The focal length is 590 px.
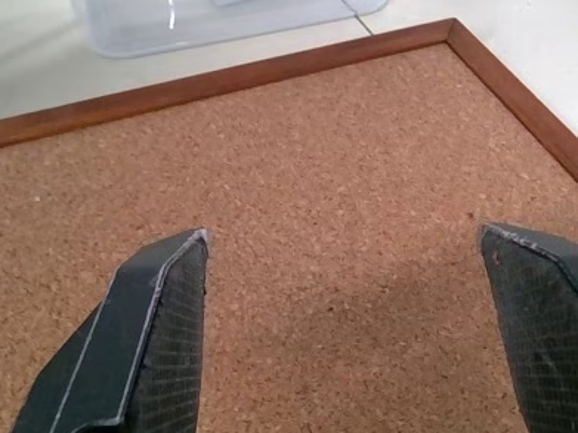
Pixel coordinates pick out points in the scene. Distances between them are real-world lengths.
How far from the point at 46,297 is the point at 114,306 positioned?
163mm

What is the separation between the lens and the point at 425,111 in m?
0.29

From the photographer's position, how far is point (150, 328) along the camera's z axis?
0.224 ft

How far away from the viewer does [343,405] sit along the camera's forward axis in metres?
0.19

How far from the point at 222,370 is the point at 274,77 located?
16.8 cm

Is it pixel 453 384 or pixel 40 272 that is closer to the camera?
pixel 453 384

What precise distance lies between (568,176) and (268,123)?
0.467 feet

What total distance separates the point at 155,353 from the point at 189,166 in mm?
203

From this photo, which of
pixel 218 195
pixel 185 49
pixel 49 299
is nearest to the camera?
pixel 49 299

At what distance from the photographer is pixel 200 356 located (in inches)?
3.54

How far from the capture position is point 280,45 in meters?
0.34

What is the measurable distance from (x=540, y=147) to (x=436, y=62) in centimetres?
8.0

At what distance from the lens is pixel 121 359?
0.06m

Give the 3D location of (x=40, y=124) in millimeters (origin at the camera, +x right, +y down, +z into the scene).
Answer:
(-119, -44, 277)

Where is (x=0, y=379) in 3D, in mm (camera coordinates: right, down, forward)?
(-98, 55, 194)

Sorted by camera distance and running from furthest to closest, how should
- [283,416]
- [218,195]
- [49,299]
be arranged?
[218,195] → [49,299] → [283,416]

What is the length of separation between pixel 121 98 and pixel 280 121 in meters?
0.08

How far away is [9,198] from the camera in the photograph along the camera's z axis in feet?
0.82

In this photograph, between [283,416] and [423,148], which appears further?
[423,148]

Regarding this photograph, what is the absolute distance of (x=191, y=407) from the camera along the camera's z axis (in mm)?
81

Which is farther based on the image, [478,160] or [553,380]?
[478,160]

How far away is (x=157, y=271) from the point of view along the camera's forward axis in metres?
0.08

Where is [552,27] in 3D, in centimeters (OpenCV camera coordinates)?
(16.5, -11.8, 36.4)
